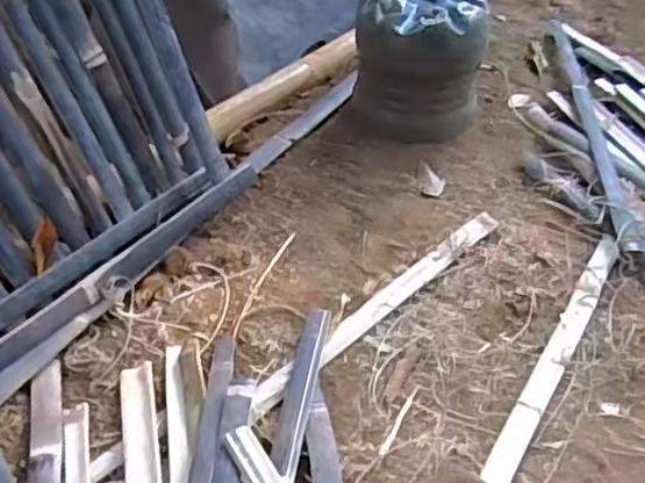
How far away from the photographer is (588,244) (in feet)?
3.763

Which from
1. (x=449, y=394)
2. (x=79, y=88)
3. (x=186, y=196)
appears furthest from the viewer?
(x=186, y=196)

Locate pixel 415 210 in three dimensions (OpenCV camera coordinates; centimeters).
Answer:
(15.9, -5.3, 124.0)

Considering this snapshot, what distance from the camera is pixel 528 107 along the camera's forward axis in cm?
144.6

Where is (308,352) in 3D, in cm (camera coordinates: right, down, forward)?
(-1.8, 14.7, 97.0)

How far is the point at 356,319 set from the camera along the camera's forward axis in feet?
3.417

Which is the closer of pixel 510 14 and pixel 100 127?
pixel 100 127

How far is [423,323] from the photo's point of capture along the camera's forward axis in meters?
1.032

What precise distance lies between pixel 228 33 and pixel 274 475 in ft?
3.270

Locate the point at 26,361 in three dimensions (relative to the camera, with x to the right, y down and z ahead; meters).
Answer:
(-0.390, 0.158, 0.977)

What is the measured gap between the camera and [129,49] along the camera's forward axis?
113.3cm

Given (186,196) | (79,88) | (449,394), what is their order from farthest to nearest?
(186,196) → (79,88) → (449,394)

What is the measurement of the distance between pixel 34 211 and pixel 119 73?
0.255 m

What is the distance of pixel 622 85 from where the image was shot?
1.486 metres

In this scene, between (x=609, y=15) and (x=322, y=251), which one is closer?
(x=322, y=251)

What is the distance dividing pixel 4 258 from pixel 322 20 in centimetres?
104.6

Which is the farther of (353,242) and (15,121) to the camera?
(353,242)

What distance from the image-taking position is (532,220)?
47.70 inches

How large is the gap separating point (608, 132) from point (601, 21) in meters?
0.648

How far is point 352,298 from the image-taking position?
1071 mm

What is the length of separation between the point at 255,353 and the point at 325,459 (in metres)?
0.205

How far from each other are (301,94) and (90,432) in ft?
2.758

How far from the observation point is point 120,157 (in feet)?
3.782
